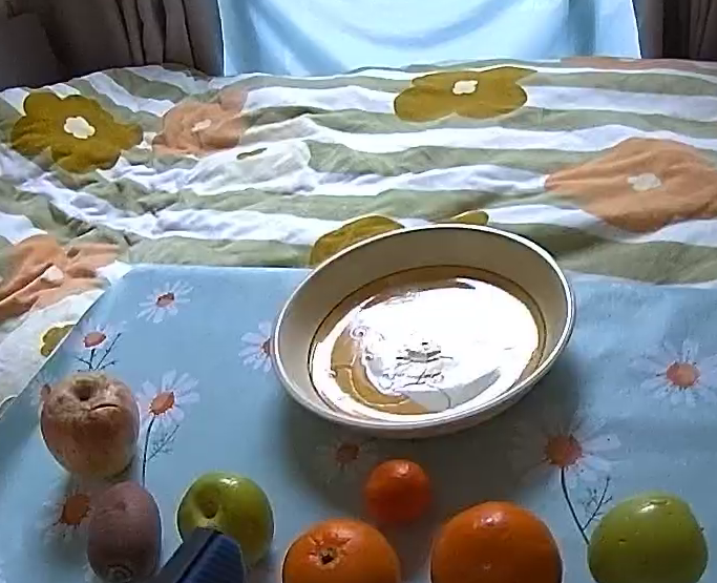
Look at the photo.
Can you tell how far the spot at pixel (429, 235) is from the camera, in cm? approx. 48.9 centimeters
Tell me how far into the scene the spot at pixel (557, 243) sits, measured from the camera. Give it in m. approx. 0.779 meters
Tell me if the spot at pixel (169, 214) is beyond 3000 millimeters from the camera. no
